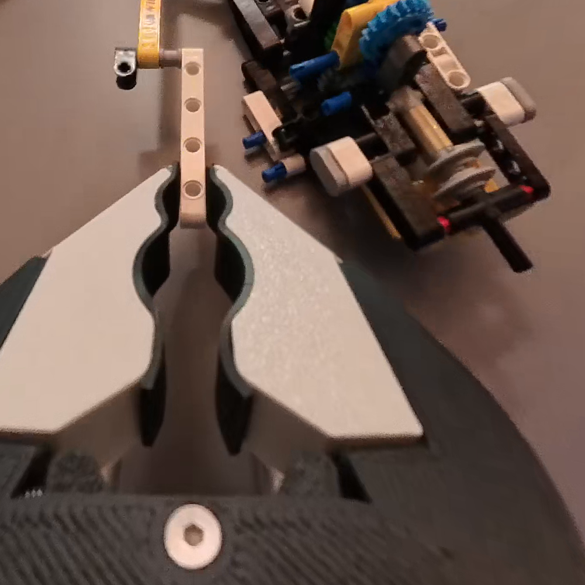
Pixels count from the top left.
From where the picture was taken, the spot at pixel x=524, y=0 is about 21.7 cm away.
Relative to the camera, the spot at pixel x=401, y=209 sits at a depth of 13.8 cm.
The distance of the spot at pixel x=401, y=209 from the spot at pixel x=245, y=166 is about 6.8 cm.
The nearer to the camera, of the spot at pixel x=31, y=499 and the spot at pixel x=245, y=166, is the spot at pixel x=31, y=499.
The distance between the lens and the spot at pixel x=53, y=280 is 8.2 cm.
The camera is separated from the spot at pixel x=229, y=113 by 18.3 cm.
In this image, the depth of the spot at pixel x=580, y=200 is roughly 19.2 cm.
